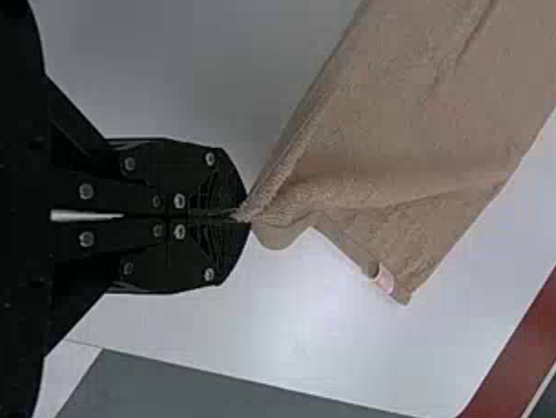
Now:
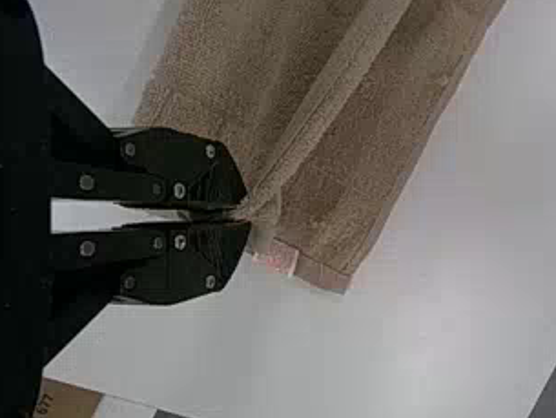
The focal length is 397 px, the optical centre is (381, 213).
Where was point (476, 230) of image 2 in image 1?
[485, 274]
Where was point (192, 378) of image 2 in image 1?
[324, 376]
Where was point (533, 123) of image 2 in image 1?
[525, 210]
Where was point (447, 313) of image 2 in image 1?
[461, 323]
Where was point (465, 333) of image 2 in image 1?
[467, 334]
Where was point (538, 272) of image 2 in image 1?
[508, 296]
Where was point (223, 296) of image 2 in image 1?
[353, 323]
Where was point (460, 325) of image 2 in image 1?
[465, 330]
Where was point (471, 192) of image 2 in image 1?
[488, 252]
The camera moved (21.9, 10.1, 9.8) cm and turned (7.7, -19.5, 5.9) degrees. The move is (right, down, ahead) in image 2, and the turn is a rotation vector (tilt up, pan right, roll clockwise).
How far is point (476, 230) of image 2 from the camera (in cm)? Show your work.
In image 1: (485, 274)
Lens distortion: small
With the camera's turn undone = (485, 274) rotated by (-7.7, 19.5, -5.9) degrees = (668, 325)
Parallax in x = 668 − 476 = 192 px
Pixels from centre = 668 − 381 = 287 px
Depth = (focal length × move right − pixels from centre × move ahead) ÷ parallax = (397 × 21.9 − 287 × 9.8) ÷ 192 = (8694.3 − 2812.6) ÷ 192 = 5881.7 ÷ 192 = 30.6 cm
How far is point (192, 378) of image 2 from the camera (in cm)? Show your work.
In image 1: (324, 376)
Lens distortion: small
With the camera's turn undone = (324, 376) rotated by (-7.7, 19.5, -5.9) degrees = (483, 445)
Parallax in x = 483 − 192 = 291 px
Pixels from centre = 483 − 381 = 102 px
Depth = (focal length × move right − pixels from centre × move ahead) ÷ parallax = (397 × 21.9 − 102 × 9.8) ÷ 291 = (8694.3 − 999.6) ÷ 291 = 7694.7 ÷ 291 = 26.4 cm
